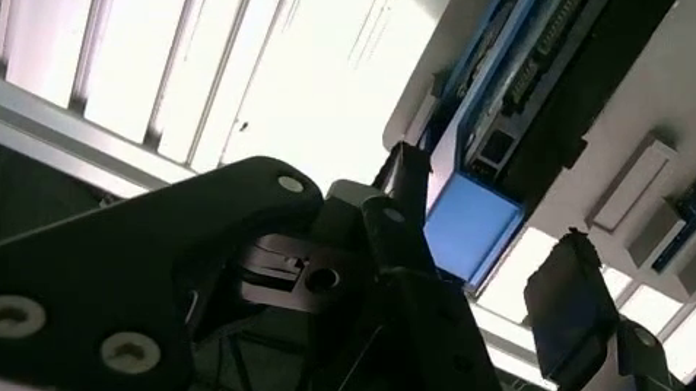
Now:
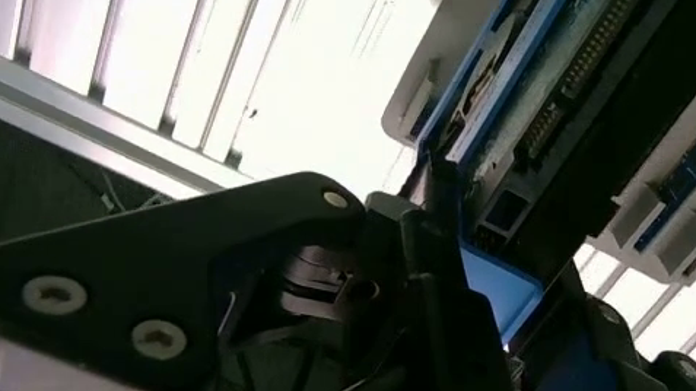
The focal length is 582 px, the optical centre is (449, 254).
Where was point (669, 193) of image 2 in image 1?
[689, 209]
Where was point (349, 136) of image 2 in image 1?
[346, 150]
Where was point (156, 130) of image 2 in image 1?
[141, 144]
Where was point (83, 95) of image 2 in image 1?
[63, 108]
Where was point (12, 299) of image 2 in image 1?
on the gripper
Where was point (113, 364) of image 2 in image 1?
on the gripper
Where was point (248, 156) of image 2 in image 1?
hidden
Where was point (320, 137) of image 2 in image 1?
[315, 151]
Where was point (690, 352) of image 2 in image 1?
out of view
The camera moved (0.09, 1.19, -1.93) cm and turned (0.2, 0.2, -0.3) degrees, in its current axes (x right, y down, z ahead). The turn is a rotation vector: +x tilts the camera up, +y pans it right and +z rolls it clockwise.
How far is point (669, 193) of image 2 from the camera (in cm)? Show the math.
In image 1: (689, 209)
Lens distortion: small
With the camera's turn undone = (689, 209) rotated by (-0.2, -0.2, 0.3) degrees = (687, 212)
Disparity in y = 212 - 193 = 19 px
Pixels from centre = 212 - 254 = -42 px
Depth = (focal length * move down - pixels from centre * move ahead) / disparity = (582 * 1.19 - (-42) * (-1.93)) / 19 = (692.58 - 81.06) / 19 = 611.52 / 19 = 32.2 cm
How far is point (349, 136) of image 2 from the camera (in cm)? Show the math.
In image 1: (346, 150)
Lens distortion: small
With the camera's turn undone = (346, 150) rotated by (-0.2, -0.2, 0.3) degrees = (345, 151)
Disparity in y = 151 - 136 = 15 px
Pixels from centre = 151 - 254 = -103 px
Depth = (focal length * move down - pixels from centre * move ahead) / disparity = (582 * 1.19 - (-103) * (-1.93)) / 15 = (692.58 - 198.79) / 15 = 493.79 / 15 = 32.9 cm
